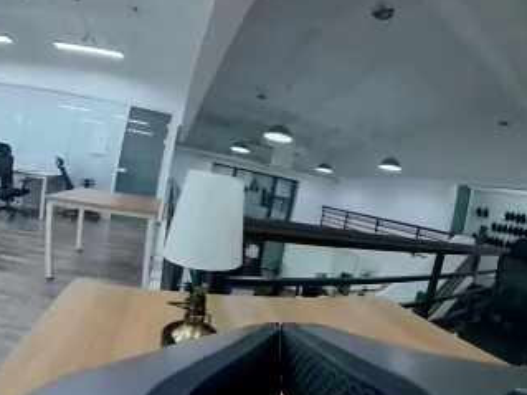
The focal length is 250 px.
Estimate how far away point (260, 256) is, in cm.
901.3
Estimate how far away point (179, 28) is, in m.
3.61
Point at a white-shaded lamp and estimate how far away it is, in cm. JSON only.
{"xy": [205, 240], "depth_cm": 42.1}
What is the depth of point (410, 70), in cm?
325.7
